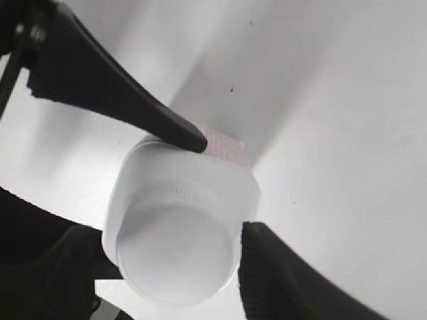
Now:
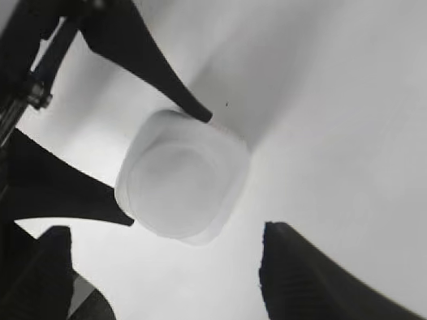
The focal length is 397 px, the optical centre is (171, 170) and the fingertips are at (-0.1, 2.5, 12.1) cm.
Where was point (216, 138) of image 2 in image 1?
[215, 173]
